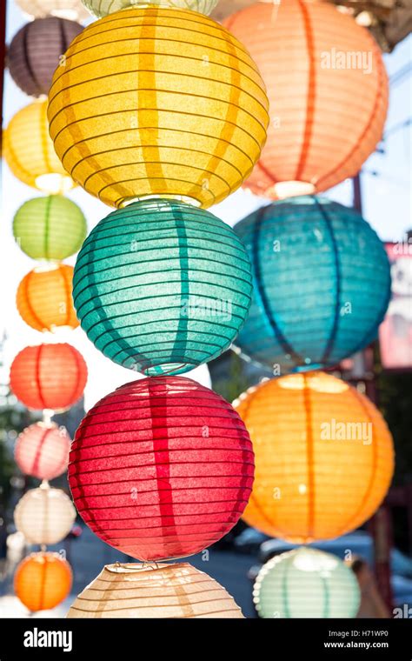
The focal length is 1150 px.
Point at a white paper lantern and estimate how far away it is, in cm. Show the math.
Location: (154, 594)
Edges: (79, 594), (229, 594)
Span in pixels = 229 - 79 = 150 px
True span ≈ 20.7 cm
Distance = focal length × true span / span in pixels = 1150 × 20.7 / 150 = 158.7 cm
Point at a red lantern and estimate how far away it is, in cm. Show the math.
Location: (161, 467)
Edges: (79, 512), (242, 423)
Span in pixels = √((242 - 79)² + (512 - 423)²) = 186 px
True span ≈ 25.4 cm
Distance = focal length × true span / span in pixels = 1150 × 25.4 / 186 = 157.0 cm
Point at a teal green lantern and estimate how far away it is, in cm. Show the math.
Location: (162, 286)
Edges: (73, 291), (250, 281)
Span in pixels = √((250 - 73)² + (291 - 281)²) = 177 px
True span ≈ 24.6 cm
Distance = focal length × true span / span in pixels = 1150 × 24.6 / 177 = 159.8 cm
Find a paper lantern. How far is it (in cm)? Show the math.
Location: (158, 108)
Edges: (49, 96), (266, 120)
Span in pixels = √((266 - 49)² + (120 - 96)²) = 218 px
True span ≈ 30.4 cm
Distance = focal length × true span / span in pixels = 1150 × 30.4 / 218 = 160.4 cm
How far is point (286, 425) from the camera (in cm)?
193.3
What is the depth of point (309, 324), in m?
1.912
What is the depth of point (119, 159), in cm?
160.4
